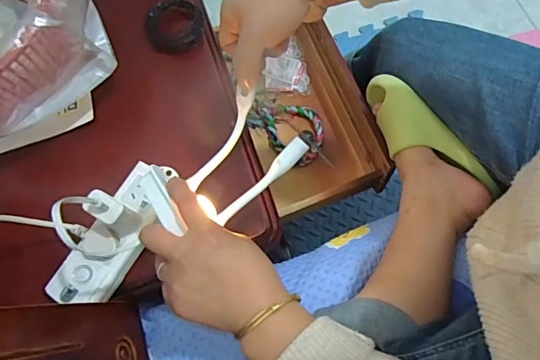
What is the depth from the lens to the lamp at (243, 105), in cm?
38.8
